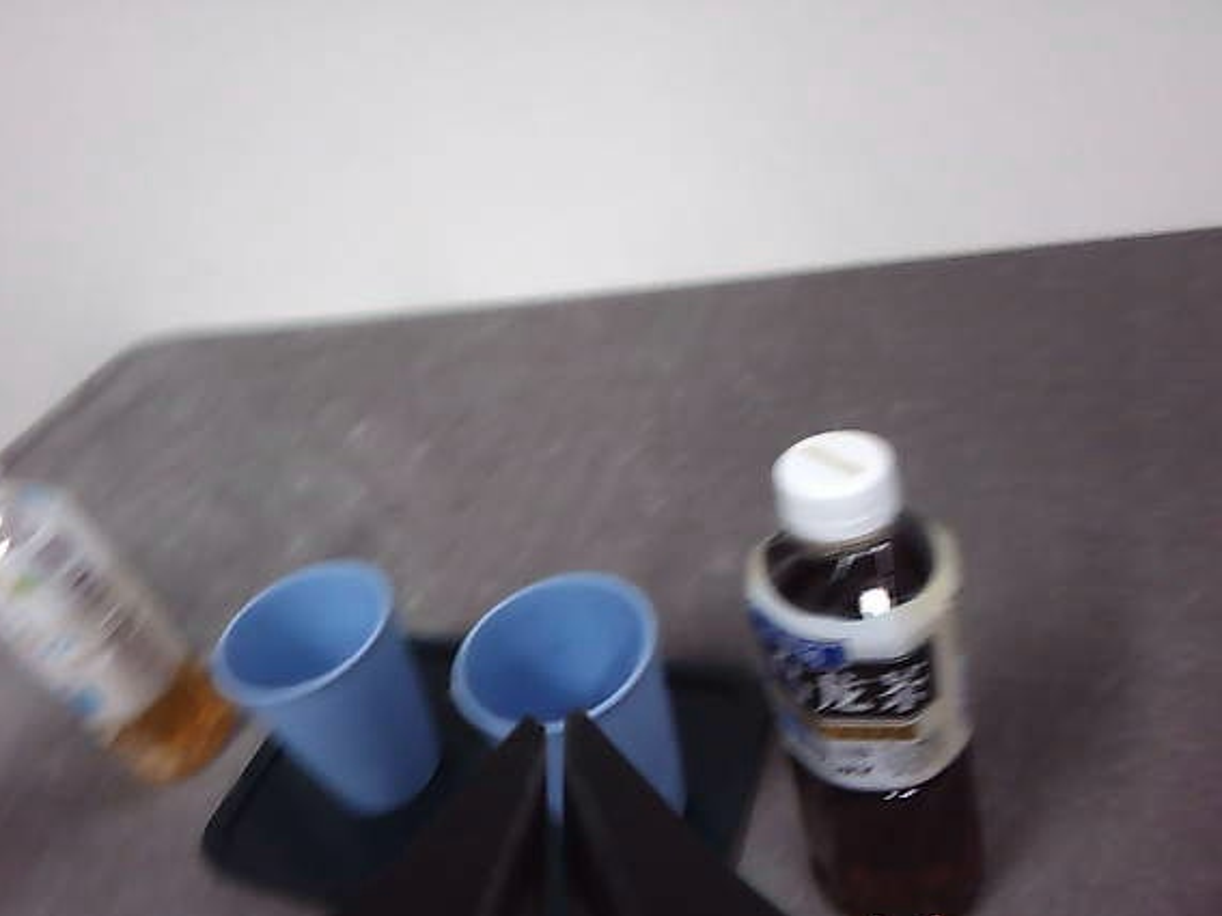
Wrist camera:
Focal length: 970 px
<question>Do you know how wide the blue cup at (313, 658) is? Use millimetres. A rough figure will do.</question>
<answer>72 millimetres or so.</answer>
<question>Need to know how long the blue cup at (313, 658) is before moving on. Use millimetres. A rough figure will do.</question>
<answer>around 119 millimetres</answer>
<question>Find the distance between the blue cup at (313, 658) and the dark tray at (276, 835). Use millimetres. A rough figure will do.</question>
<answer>It's about 92 millimetres.</answer>
